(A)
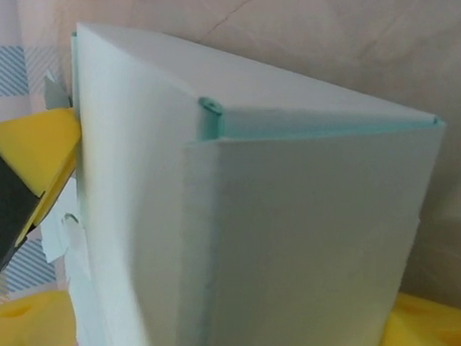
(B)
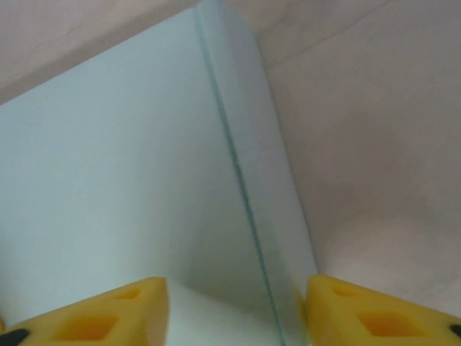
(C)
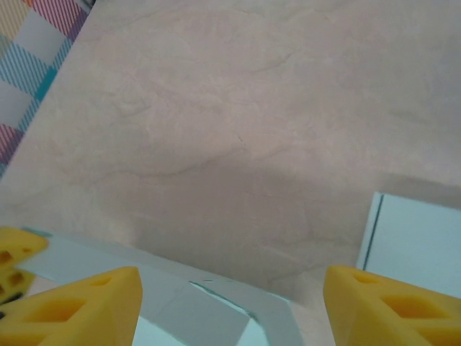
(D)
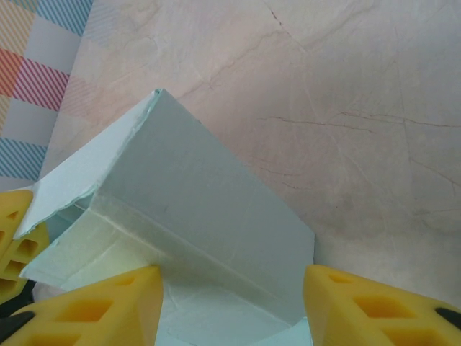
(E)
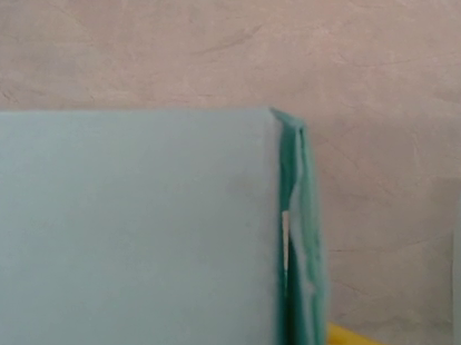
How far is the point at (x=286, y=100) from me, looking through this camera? 310 millimeters.
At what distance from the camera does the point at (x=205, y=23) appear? 387 millimeters.
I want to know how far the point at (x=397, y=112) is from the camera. 280 millimeters.
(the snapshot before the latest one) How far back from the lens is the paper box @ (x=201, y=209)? 91 millimeters.
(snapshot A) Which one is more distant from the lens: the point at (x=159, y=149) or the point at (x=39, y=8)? The point at (x=39, y=8).
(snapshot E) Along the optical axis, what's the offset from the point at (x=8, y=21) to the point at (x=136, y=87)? -110 millimeters.
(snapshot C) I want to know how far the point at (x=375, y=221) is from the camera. 252 millimeters.
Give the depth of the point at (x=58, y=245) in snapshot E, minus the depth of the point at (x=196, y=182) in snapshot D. -31 millimeters.
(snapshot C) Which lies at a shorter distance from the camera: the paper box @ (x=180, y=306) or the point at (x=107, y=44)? The paper box @ (x=180, y=306).
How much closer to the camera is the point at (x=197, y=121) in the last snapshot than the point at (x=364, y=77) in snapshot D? 71 millimeters.
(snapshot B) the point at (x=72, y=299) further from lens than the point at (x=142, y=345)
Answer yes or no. Yes.
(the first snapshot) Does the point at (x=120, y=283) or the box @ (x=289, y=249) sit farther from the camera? The point at (x=120, y=283).
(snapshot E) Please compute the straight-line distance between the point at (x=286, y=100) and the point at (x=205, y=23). 126 millimeters.
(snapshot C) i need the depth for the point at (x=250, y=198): 353 millimeters.
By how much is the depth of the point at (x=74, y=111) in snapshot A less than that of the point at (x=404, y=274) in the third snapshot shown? 48 millimeters.
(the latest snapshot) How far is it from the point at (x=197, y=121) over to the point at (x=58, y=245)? 26 millimeters.
